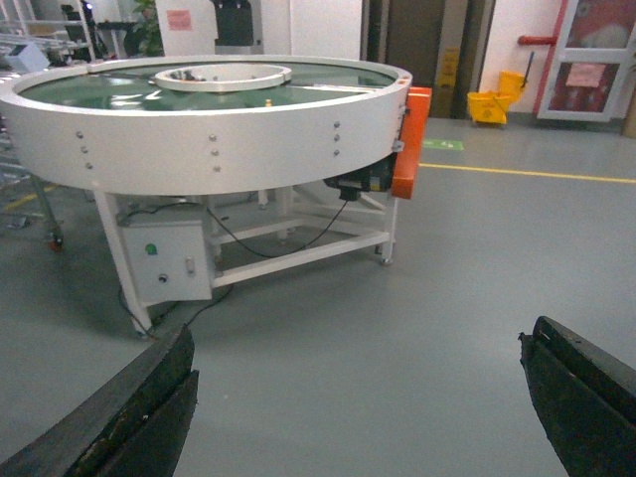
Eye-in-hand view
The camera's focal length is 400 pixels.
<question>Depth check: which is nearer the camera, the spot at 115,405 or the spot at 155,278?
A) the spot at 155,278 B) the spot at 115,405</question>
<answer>B</answer>
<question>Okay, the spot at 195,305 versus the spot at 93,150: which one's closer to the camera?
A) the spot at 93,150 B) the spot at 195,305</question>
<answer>A</answer>
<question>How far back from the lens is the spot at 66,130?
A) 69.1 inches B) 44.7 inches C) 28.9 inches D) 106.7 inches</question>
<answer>B</answer>
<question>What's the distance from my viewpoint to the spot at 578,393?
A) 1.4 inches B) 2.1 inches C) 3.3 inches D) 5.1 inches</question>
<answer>C</answer>
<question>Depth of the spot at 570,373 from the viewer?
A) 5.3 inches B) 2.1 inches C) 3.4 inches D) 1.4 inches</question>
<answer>C</answer>
